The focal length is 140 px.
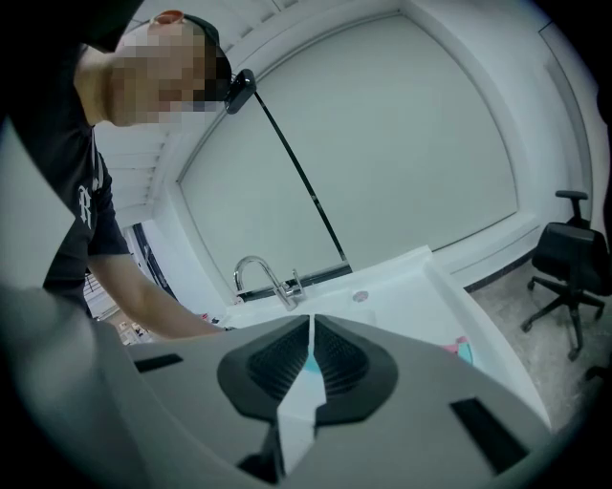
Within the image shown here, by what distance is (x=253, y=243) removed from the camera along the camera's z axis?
1.553 meters

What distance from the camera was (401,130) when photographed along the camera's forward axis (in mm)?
772

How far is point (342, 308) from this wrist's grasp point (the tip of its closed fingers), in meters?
0.379

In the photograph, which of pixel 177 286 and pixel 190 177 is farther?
pixel 177 286

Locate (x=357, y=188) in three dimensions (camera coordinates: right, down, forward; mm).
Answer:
(371, -451, 1037)

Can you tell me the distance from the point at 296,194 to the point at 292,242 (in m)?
0.454

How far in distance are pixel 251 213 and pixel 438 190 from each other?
5.516 feet

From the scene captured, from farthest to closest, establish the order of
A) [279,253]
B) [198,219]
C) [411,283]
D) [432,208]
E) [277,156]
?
[198,219] → [279,253] → [277,156] → [432,208] → [411,283]

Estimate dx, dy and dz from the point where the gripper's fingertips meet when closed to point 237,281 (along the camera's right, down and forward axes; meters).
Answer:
(-0.204, 0.049, 0.289)

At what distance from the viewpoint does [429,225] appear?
93.8 centimetres

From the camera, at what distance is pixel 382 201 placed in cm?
100.5

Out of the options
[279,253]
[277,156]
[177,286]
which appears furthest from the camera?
[177,286]

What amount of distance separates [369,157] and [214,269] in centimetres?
236.0

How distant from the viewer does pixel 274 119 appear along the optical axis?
1.018 metres

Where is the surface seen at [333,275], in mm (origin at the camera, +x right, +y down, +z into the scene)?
(235, 280, 1377)

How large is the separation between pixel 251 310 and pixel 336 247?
33.74 inches

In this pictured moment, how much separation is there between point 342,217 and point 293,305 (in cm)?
85.1

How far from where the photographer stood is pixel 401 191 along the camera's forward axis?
934 millimetres

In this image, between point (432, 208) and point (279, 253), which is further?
point (279, 253)

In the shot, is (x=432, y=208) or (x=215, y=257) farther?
(x=215, y=257)

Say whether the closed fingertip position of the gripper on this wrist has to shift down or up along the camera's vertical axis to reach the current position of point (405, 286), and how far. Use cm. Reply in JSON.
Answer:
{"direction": "down", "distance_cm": 6.2}

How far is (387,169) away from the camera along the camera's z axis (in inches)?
35.90

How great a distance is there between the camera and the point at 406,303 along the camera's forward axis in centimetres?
31.9

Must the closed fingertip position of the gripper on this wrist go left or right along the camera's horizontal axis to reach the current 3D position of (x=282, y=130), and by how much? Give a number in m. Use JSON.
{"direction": "left", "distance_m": 0.222}

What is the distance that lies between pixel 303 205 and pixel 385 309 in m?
1.060

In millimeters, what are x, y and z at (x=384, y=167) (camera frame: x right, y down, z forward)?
(559, -587, 914)

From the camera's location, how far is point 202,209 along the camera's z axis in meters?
1.674
